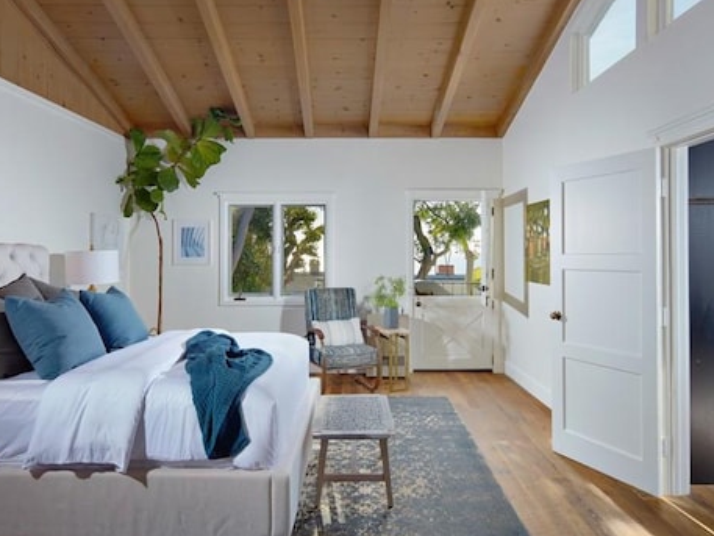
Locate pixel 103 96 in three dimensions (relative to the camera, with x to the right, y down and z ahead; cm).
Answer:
(-246, -167, 522)

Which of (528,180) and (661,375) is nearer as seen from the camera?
(661,375)

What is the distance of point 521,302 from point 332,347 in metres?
1.91

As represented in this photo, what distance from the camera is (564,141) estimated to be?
4393mm

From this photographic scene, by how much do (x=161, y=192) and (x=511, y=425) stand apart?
13.1 ft

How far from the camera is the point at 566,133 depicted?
4368mm

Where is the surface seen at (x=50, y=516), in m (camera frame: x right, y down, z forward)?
(-1.35, 1.10, 2.45)

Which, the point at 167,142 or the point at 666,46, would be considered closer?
the point at 666,46

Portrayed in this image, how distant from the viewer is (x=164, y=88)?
4.99 metres

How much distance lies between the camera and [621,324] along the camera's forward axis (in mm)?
3341

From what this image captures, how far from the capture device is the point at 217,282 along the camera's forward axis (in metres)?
6.09

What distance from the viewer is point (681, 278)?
3.13 m

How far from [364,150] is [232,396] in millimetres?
4159

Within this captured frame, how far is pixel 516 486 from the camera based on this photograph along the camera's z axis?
3.25 m

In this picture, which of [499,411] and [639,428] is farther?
[499,411]

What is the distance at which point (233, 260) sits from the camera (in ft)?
20.3

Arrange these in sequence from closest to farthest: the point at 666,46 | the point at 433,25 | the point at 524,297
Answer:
the point at 666,46 → the point at 433,25 → the point at 524,297

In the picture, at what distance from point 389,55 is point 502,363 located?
11.3 ft

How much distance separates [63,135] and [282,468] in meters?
3.63

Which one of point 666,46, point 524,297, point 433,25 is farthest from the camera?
point 524,297

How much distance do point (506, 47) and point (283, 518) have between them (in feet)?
13.7

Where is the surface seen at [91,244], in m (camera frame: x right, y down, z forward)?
(-2.49, -0.22, 5.09)

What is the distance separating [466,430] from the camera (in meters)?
4.19
